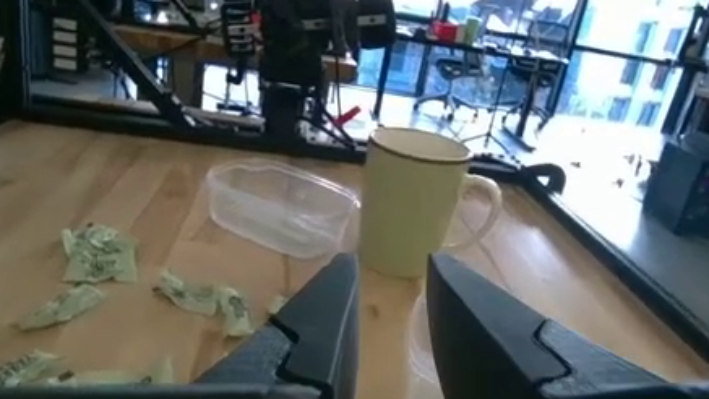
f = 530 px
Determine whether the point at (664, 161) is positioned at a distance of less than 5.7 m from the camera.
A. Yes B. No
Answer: A
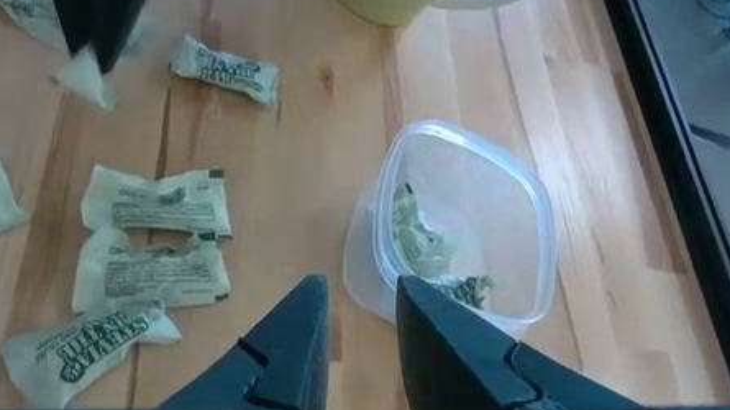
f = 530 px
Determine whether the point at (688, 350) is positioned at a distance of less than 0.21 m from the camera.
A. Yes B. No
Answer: B
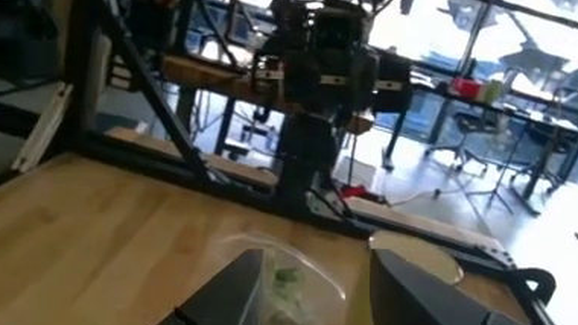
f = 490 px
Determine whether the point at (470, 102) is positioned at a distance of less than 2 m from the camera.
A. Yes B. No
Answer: B
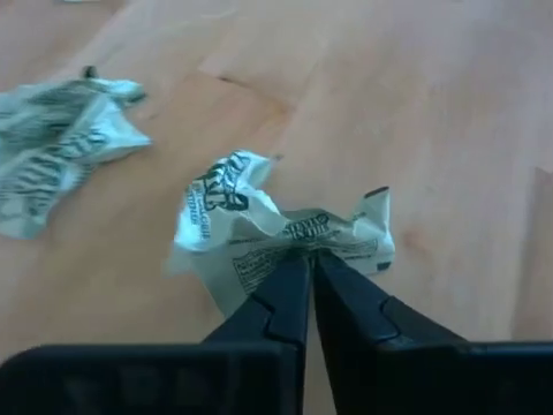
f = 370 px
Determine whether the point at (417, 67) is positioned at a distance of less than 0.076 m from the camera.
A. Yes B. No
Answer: B
